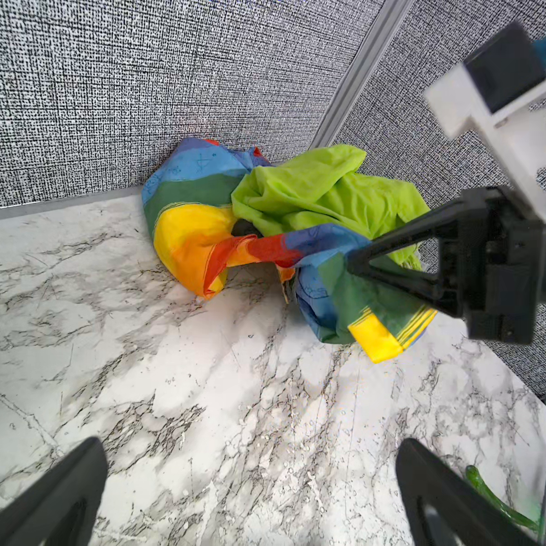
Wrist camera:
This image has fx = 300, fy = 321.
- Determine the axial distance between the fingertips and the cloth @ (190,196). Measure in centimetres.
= 39
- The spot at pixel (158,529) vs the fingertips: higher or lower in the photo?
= lower
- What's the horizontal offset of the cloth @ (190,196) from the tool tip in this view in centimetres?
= left: 8
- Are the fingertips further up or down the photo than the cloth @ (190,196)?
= down
